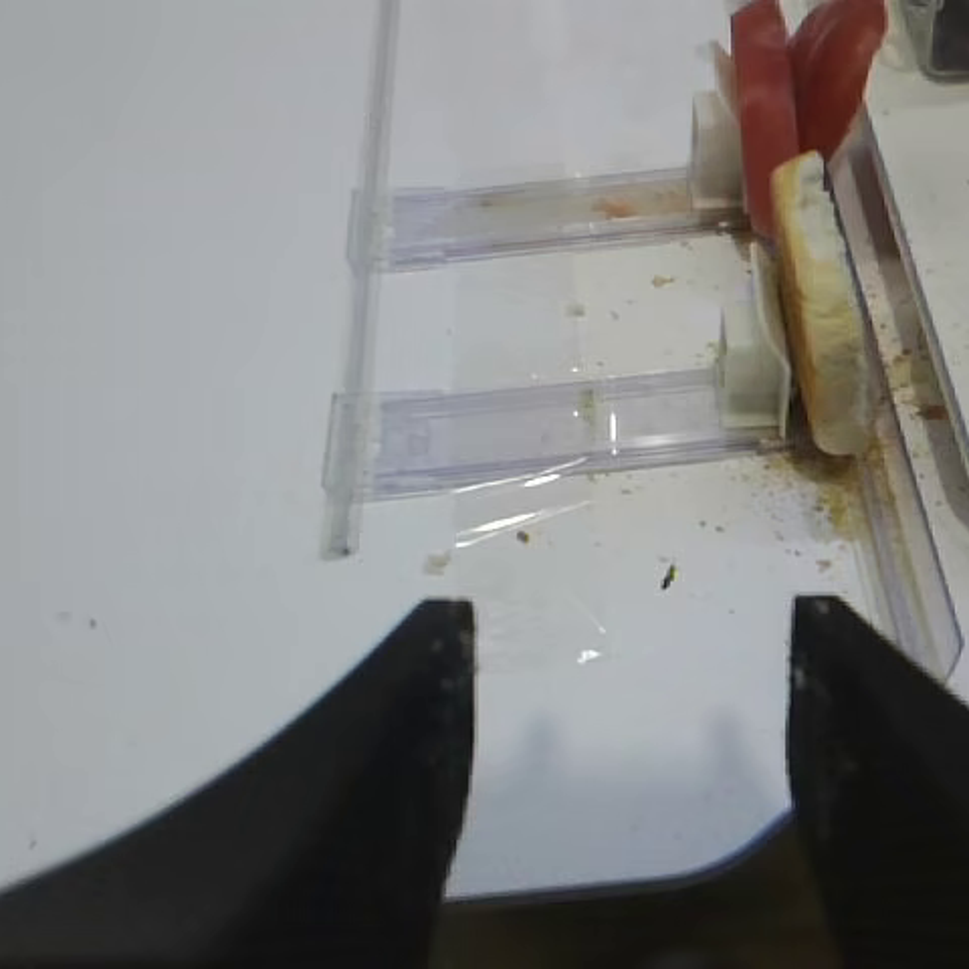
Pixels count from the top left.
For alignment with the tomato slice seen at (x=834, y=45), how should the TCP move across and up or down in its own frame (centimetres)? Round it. Right by 7 centimetres and up by 7 centimetres.
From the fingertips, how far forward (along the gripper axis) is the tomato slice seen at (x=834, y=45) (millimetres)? 242 millimetres.
